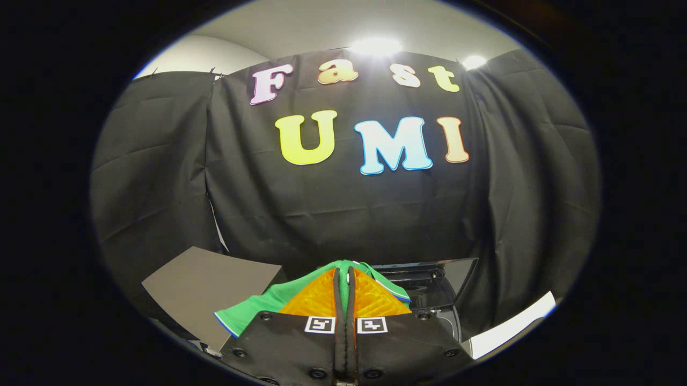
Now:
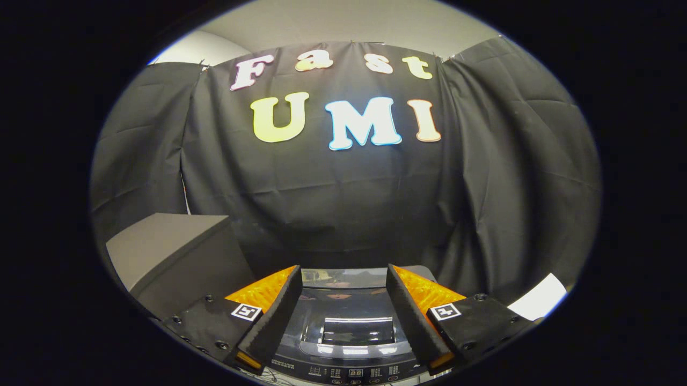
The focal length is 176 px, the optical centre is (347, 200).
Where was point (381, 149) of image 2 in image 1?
[412, 174]
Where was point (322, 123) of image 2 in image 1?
[353, 145]
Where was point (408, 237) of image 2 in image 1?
[432, 255]
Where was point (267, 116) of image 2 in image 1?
[294, 136]
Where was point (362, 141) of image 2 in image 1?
[393, 166]
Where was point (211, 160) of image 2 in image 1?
[238, 181]
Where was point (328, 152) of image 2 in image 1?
[359, 176]
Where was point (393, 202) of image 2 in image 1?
[421, 224]
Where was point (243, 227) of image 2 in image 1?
[274, 245]
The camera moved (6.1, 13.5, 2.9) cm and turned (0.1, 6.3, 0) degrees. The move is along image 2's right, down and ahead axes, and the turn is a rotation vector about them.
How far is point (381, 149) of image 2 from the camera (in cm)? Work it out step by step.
In image 1: (412, 174)
Lens distortion: too large to triangulate
Depth by eye ≈ 83.2 cm
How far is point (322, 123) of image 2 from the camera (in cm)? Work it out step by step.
In image 1: (353, 145)
Lens distortion: too large to triangulate
Depth by eye ≈ 81.3 cm
